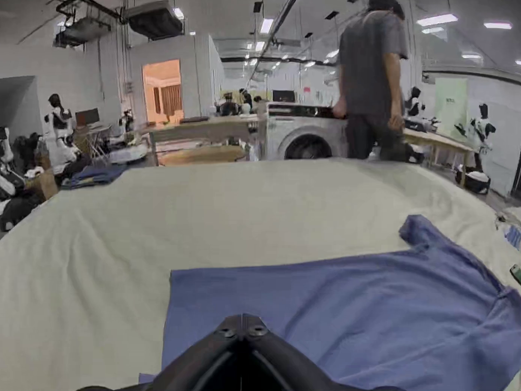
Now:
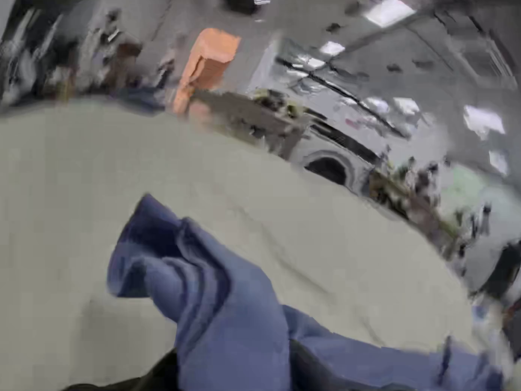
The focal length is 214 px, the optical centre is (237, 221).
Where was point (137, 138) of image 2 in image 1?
[98, 223]
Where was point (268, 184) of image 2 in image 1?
[229, 209]
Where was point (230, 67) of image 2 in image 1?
[183, 88]
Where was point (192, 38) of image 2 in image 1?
[138, 79]
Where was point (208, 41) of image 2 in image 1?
[153, 75]
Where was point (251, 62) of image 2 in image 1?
[201, 75]
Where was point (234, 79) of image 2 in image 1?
[193, 97]
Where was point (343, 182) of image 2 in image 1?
[330, 152]
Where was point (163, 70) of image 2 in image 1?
[124, 122]
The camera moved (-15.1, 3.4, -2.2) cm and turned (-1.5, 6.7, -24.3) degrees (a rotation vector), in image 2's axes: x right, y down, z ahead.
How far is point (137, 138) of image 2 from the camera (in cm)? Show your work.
Match in image 1: (98, 223)
Lens distortion: too large to triangulate
Estimated depth ~ 48.4 cm
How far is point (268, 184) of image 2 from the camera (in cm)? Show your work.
Match in image 1: (229, 209)
Lens distortion: small
Without the rotation = (229, 209) rotated by (1.5, -6.7, 24.3) degrees = (211, 196)
Shift in x = 211 - 268 = -57 px
Pixels from centre = 211 - 237 = -26 px
Depth = (focal length * move right - pixels from centre * move ahead) / shift = (214 * (-15.1) - (-26) * (-2.2)) / (-57) = (-3231.4 - 57.2) / (-57) = -3288.6 / (-57) = 57.7 cm
